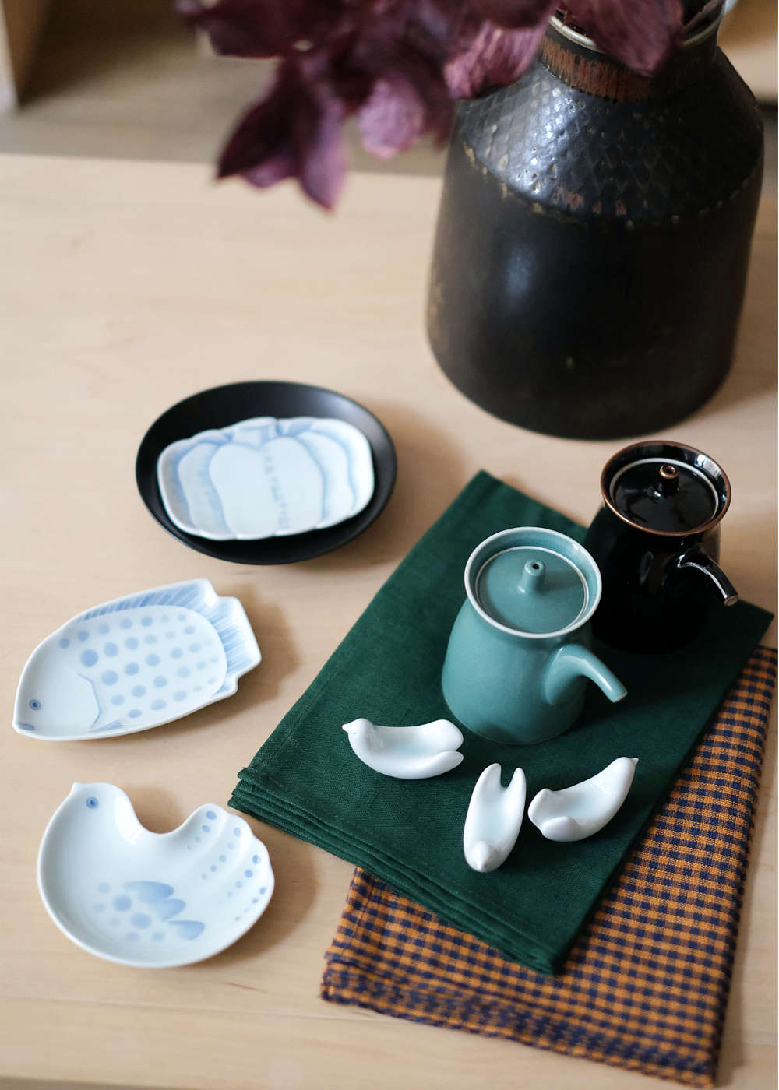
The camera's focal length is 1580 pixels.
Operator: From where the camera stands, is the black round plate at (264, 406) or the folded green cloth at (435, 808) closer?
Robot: folded green cloth
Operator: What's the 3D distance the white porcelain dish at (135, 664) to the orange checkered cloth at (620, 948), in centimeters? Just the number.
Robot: 26.5
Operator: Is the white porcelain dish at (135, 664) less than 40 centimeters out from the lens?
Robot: no
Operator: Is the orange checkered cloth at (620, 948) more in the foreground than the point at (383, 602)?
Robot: yes
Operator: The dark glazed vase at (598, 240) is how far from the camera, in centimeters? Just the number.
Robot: 76.7
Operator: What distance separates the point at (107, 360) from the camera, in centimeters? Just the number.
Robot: 91.1
